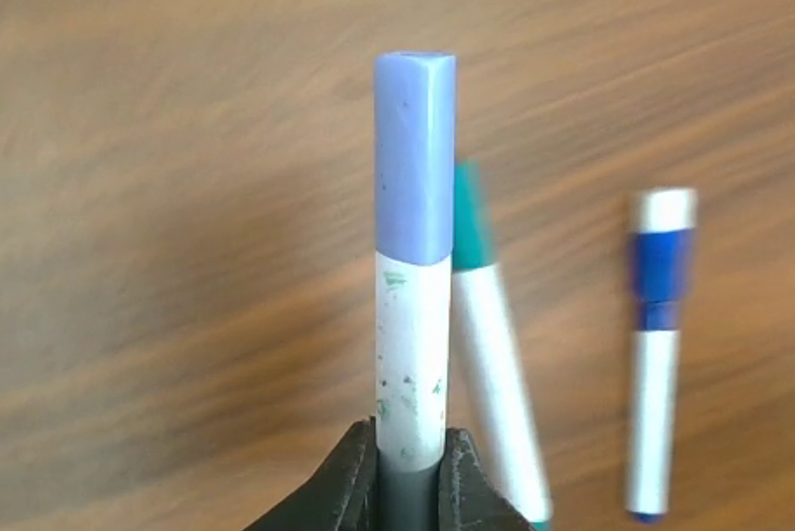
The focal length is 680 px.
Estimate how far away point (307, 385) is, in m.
0.20
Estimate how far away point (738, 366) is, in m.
0.25
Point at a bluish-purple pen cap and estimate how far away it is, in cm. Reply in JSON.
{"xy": [413, 84], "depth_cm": 9.0}
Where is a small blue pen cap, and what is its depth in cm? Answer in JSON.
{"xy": [660, 246], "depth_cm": 21.9}
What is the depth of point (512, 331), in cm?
22.1
